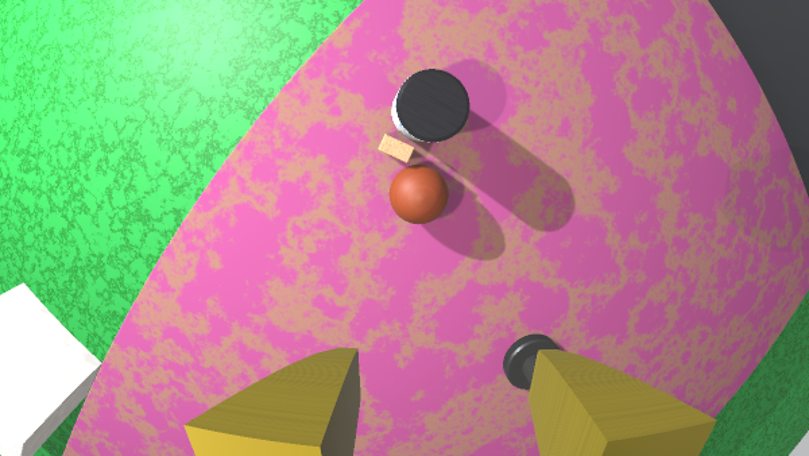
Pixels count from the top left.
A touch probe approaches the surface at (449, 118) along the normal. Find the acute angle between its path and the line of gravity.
0 deg
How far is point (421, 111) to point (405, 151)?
6.8 centimeters
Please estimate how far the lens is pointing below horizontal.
77 deg
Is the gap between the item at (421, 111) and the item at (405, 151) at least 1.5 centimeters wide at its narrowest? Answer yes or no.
No
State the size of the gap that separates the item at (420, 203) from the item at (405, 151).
0.6 centimeters
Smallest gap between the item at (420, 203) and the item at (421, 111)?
2.7 centimeters
